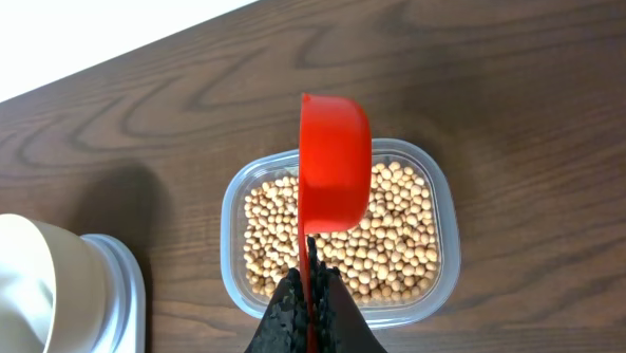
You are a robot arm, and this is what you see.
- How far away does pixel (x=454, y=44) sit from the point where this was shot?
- It's 30.0 centimetres away.
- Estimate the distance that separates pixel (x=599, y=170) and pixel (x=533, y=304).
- Roughly 10.4 centimetres in a straight line.
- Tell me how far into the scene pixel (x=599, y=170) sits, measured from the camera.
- 24.5 centimetres from the camera.
